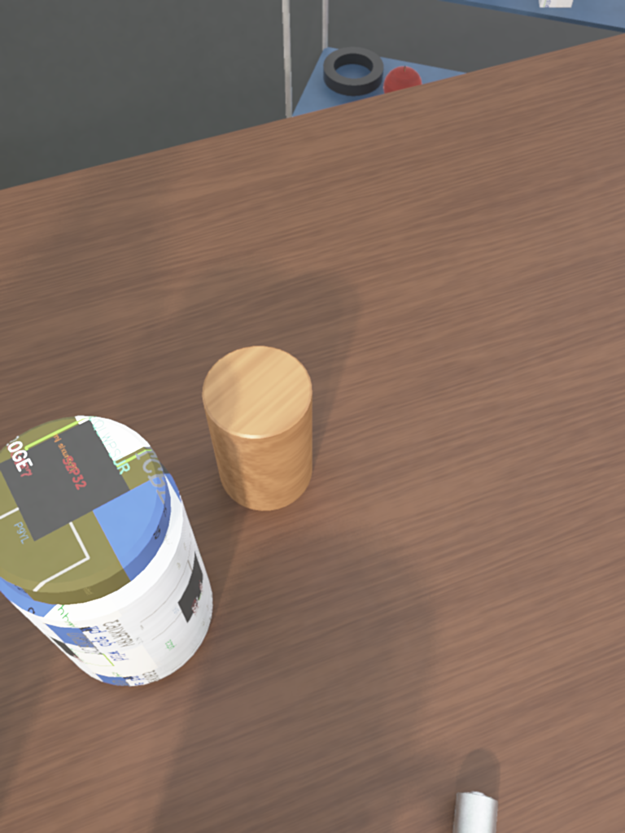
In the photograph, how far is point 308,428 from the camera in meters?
0.309

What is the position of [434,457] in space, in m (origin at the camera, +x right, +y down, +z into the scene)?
(0.055, 0.018, 0.357)

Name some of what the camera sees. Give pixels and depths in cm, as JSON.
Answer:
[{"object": "cylinder", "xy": [260, 425], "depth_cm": 29.0}]

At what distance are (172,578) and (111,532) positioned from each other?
0.033 metres

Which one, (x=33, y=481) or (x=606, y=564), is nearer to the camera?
(x=33, y=481)

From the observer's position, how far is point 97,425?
0.782 feet

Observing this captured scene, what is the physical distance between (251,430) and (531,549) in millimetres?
133

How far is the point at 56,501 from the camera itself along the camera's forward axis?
8.89 inches

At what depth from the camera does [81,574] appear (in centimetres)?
21.5

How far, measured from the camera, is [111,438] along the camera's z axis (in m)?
0.236

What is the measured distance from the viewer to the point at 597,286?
0.407m

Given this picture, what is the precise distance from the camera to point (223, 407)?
0.294 metres

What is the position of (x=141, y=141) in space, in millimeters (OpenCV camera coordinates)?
(-314, -503, 1461)

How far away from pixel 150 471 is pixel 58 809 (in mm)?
143

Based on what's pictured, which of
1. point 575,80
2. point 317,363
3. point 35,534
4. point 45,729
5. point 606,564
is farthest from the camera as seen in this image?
point 575,80

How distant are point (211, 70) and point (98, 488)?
4.976 ft

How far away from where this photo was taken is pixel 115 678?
0.956ft

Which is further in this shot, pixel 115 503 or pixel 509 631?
pixel 509 631
